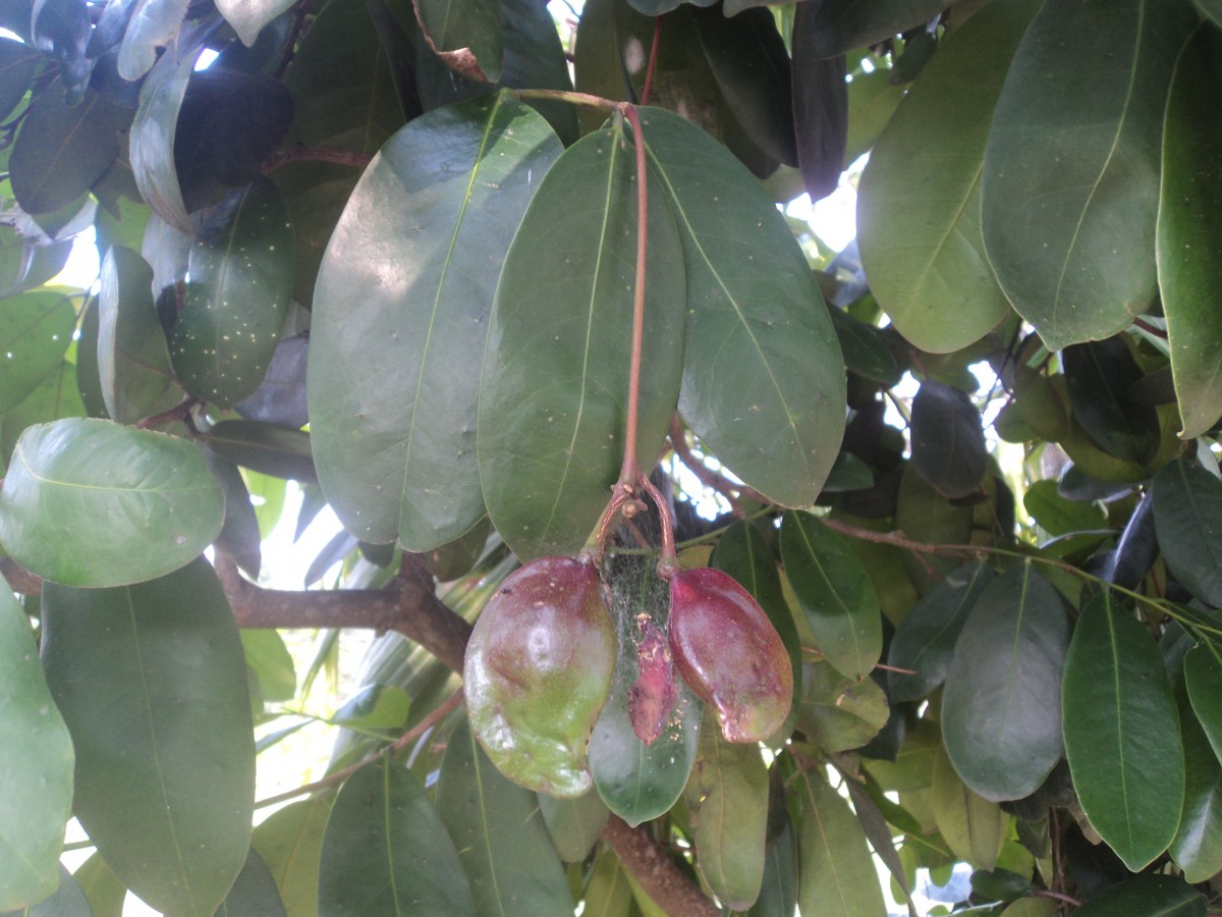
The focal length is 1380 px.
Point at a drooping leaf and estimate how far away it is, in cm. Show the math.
Pixel: (418, 319)
Edge pixels: (371, 539), (465, 103)
Size in the image = sqrt((465 - 371)^2 + (539 - 103)^2) = 446 px
Real size: about 13.4 cm
Depth = focal length * real size / size in the image = 1380 * 13.4 / 446 = 41.5 cm
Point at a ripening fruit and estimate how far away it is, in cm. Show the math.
Pixel: (542, 672)
Edge pixels: (532, 788), (551, 557)
Size in the image = sqrt((551 - 532)^2 + (788 - 557)^2) = 232 px
Real size: about 5.5 cm
Depth = focal length * real size / size in the image = 1380 * 5.5 / 232 = 32.7 cm
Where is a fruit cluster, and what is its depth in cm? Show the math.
Pixel: (578, 654)
Edge pixels: (465, 684), (783, 647)
Size in the image = sqrt((783 - 465)^2 + (684 - 647)^2) = 320 px
Real size: about 7.8 cm
Depth = focal length * real size / size in the image = 1380 * 7.8 / 320 = 33.6 cm
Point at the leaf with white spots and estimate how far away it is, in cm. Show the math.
Pixel: (236, 295)
Edge pixels: (209, 401), (263, 178)
Size in the image = sqrt((263 - 209)^2 + (401 - 178)^2) = 229 px
Real size: about 7.8 cm
Depth = focal length * real size / size in the image = 1380 * 7.8 / 229 = 47.0 cm
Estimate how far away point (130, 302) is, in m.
0.46
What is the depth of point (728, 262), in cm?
43.5
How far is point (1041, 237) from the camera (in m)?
0.42
